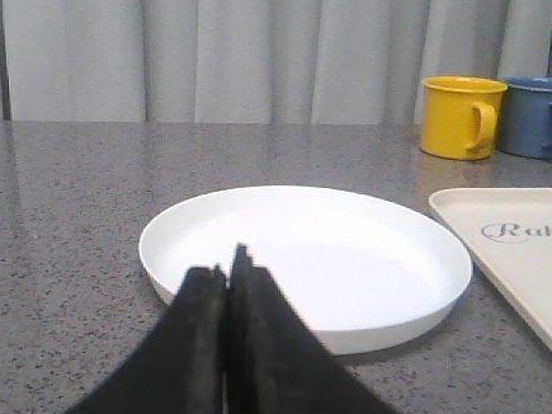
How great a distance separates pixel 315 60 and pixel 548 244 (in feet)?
1.211

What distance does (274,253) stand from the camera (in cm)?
39.3

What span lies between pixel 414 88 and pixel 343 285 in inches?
17.04

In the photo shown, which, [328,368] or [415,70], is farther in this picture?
[415,70]

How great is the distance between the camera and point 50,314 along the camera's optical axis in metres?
0.317

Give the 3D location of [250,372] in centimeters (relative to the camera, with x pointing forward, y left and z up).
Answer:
(8.9, 0.4, -2.3)

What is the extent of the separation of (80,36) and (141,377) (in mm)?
647

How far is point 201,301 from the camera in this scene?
0.104m

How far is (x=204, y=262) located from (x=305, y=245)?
0.232 feet

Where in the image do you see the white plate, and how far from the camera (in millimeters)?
(312, 260), 386 millimeters

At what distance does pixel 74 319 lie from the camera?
1.026 ft

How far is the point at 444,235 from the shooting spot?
386 mm

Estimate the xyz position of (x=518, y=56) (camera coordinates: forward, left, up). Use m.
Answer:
(0.720, -0.273, 0.171)

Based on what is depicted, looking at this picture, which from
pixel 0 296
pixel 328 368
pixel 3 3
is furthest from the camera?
pixel 3 3

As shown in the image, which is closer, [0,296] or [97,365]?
[97,365]

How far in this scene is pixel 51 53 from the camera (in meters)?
0.662

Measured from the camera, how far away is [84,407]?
0.231ft

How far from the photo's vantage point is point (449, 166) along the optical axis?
1.914 feet
